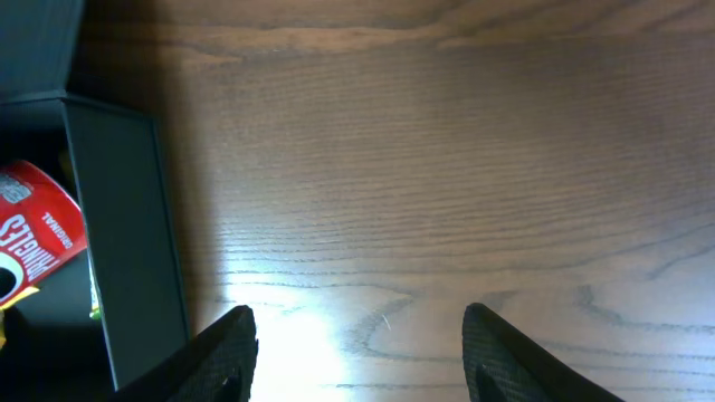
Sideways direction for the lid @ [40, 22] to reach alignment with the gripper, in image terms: right.
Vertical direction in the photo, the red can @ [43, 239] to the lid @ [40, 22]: up.
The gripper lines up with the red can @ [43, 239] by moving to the left.
